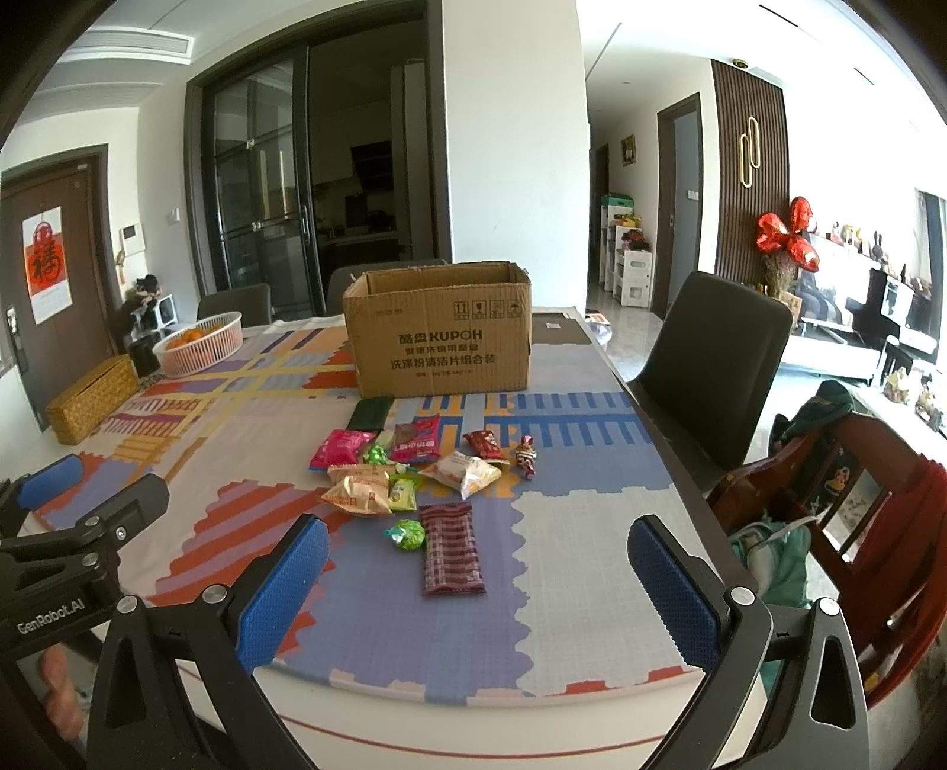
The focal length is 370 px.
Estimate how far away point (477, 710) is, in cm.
16.5
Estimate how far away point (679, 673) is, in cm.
16.6
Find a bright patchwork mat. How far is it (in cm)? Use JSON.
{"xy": [580, 569], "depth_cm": 25.6}
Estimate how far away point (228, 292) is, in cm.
95.5
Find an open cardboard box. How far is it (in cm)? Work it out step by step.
Pixel: (441, 350)
Opposite edges: (347, 335), (530, 324)
Span in the image = sqrt((530 - 347)**2 + (335 - 324)**2) = 183 px
Real span ~ 23.0 cm
Depth = focal length * real span / span in the image = 370 * 23.0 / 183 = 46.5 cm
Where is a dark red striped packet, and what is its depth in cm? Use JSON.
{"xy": [451, 548], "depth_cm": 27.0}
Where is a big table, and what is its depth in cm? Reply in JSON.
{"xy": [616, 705], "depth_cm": 15.8}
